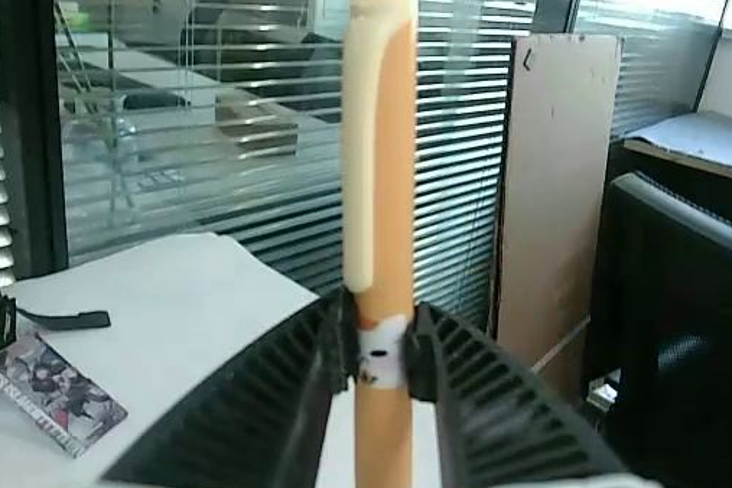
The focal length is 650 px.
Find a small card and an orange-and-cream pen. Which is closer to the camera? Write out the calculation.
Small card: pixel (48, 389), depth ≈ 45.4 cm
Orange-and-cream pen: pixel (383, 147), depth ≈ 12.2 cm
Compare the depths: 12.2 < 45.4
Answer: orange-and-cream pen
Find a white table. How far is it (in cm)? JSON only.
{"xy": [181, 321], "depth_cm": 58.2}
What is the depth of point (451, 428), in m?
0.10
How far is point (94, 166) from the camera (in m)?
0.65
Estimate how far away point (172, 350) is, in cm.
54.4
